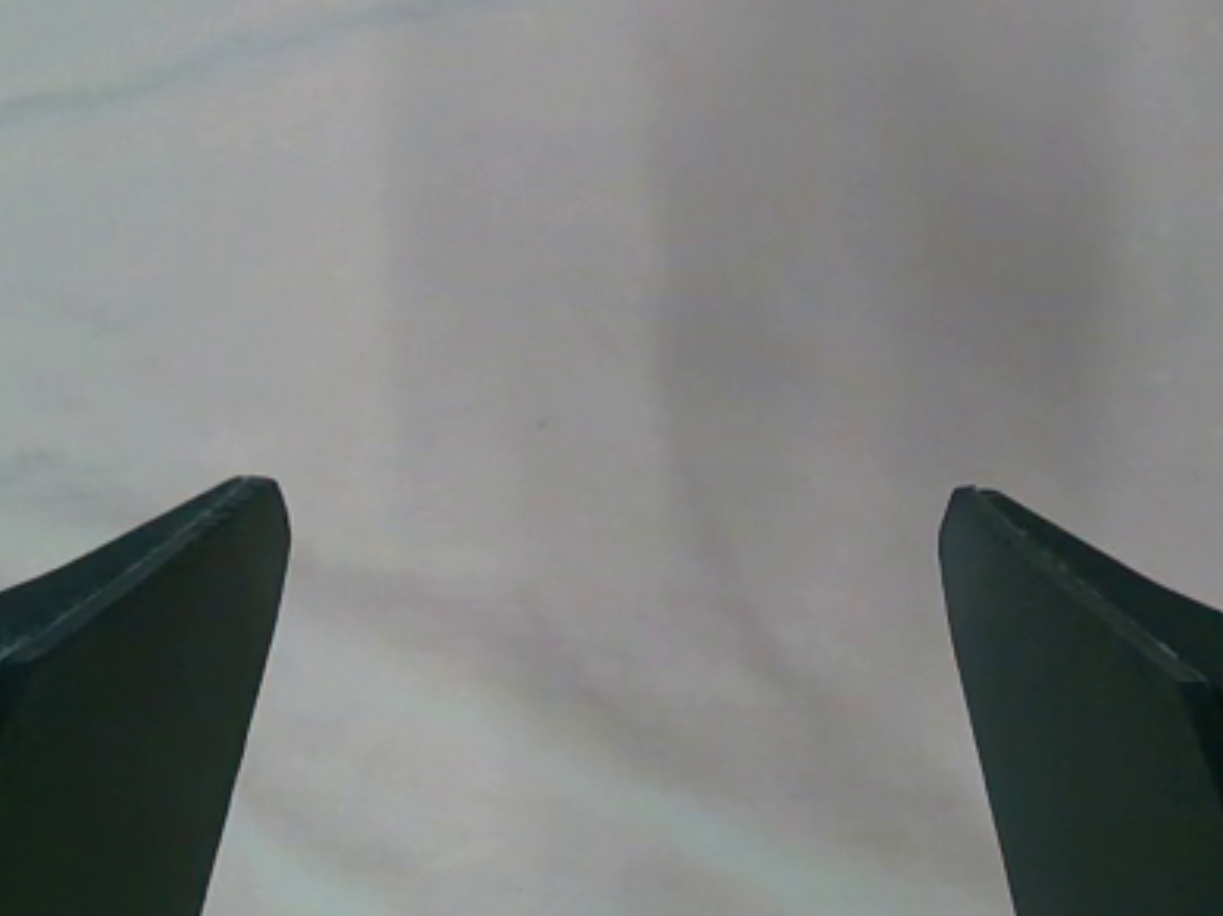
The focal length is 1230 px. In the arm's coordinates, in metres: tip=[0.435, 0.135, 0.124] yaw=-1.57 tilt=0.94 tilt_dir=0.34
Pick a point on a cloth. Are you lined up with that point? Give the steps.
Cloth: at (627, 104)
Where the gripper would land if it went straight down: (831, 455)
Offset right in the image ≈ -0.044 m
Offset up in the image ≈ 0.072 m
Image right, in the arm's axes = (cos(yaw), sin(yaw)) = (cos(-1.57), sin(-1.57)) = (0.001, -1.000)
Image up, in the arm's axes = (-sin(yaw), cos(yaw)) = (1.000, 0.001)
Move = offset right · image right + offset up · image up = -0.044 · (0.001, -1.000) + 0.072 · (1.000, 0.001) = (0.072, 0.044) m
New position = tip + move = (0.435, 0.135) + (0.072, 0.044) = (0.507, 0.179) m
Distance to move = √(0.072² + 0.044²) = 0.084 m
Lined up (within 0.02 m)? 0.084 ≥ 0.02, so no
